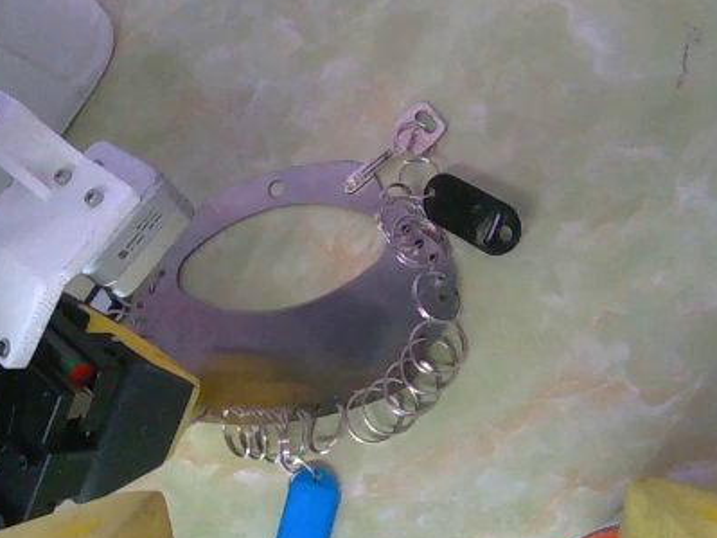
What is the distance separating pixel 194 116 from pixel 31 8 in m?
0.10

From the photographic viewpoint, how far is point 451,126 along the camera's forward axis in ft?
1.01

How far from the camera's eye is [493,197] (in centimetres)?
28.6

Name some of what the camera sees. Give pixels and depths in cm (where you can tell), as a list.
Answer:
- black-tagged key (471, 215): 28.7 cm
- keyring (274, 339)
- blue-tagged key (308, 524): 28.5 cm

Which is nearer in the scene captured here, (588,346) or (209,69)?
(588,346)

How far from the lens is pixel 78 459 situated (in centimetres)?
22.7

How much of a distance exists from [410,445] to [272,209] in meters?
0.13

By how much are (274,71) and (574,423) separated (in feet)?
0.74

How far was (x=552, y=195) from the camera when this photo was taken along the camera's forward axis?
27.9cm

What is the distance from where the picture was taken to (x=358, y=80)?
13.19 inches

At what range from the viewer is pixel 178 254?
0.36m

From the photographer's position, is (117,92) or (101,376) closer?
(101,376)

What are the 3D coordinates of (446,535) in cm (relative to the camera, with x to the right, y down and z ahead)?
(3.4, 10.1, 26.8)

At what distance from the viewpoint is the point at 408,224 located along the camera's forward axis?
1.001ft

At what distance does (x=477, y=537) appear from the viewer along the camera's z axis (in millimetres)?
263

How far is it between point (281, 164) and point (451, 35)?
102 millimetres

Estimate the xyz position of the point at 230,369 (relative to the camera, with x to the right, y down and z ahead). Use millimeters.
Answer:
(-59, 46, 329)

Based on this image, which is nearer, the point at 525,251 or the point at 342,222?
the point at 525,251
